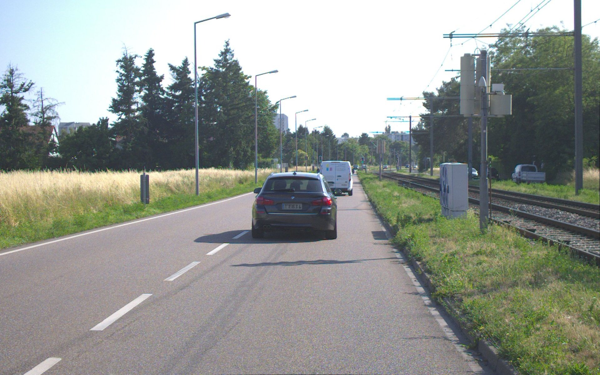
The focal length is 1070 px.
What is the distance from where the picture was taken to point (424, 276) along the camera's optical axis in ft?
51.3

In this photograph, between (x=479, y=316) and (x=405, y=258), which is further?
(x=405, y=258)

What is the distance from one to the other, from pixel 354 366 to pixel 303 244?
44.4 feet

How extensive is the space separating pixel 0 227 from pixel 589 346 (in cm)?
1811

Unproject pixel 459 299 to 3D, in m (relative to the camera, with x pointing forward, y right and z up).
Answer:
(11.90, 1.80, -1.28)

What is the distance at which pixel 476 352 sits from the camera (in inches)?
360

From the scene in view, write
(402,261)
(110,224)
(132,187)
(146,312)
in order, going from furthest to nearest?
(132,187) → (110,224) → (402,261) → (146,312)

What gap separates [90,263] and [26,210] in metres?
9.37

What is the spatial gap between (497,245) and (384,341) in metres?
8.42

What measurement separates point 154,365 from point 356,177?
51579 mm

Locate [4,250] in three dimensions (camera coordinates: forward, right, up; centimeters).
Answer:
(1939, -532, -120)

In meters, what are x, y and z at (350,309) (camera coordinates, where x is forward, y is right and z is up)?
(11.98, 0.58, -1.40)

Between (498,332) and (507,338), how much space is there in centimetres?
29

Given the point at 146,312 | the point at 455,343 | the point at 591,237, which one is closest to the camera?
the point at 455,343

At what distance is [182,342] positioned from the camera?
9.73 meters

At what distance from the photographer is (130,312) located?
11564 mm

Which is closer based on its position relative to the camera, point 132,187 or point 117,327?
point 117,327

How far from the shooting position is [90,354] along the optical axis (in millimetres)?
8908

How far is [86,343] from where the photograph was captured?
9503mm

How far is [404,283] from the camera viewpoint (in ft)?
48.3

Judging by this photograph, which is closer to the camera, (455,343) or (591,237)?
(455,343)

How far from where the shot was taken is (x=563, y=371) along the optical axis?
23.5 ft

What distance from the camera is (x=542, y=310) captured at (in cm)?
964
